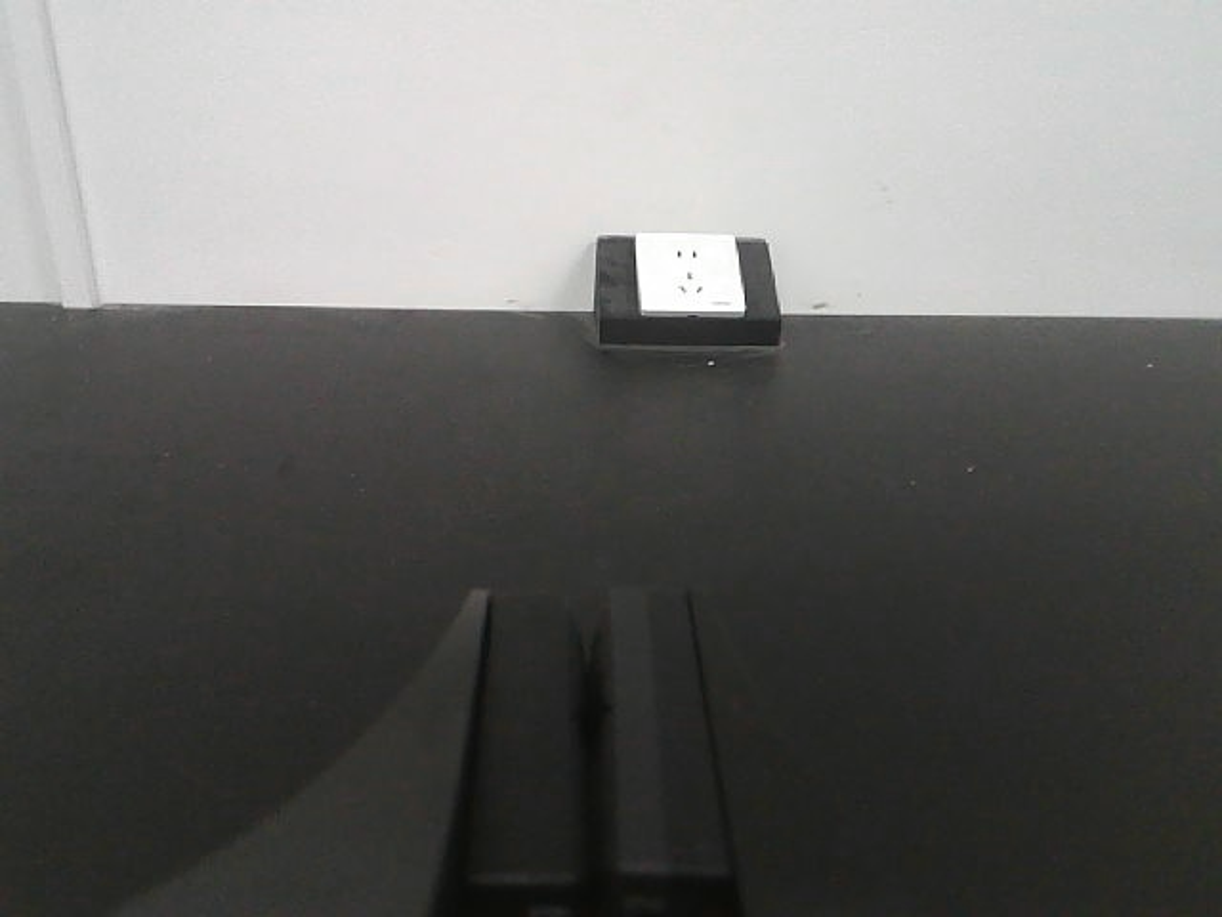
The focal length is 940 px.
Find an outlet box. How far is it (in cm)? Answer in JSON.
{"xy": [690, 276], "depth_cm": 76.2}
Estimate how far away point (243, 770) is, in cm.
33.0
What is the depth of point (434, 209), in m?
0.79
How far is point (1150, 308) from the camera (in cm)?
85.4
